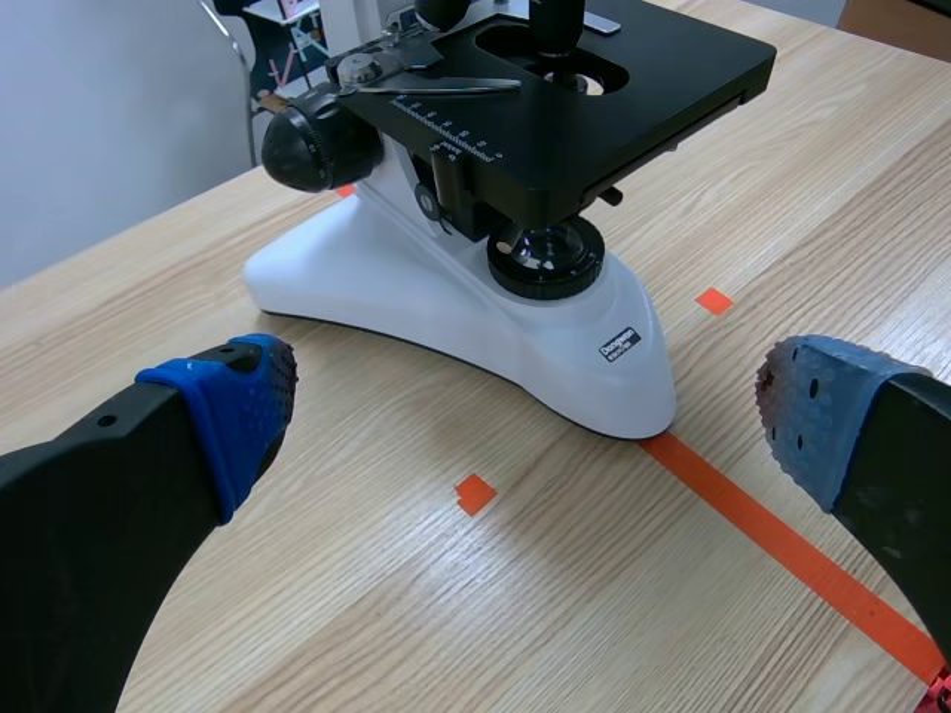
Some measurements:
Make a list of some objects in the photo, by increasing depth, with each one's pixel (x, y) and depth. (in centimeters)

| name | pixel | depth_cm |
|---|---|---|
| black and white microscope | [474, 140] | 21.2 |
| orange tape strip | [908, 645] | 26.7 |
| orange tape square | [474, 493] | 32.7 |
| orange tape square | [713, 300] | 40.2 |

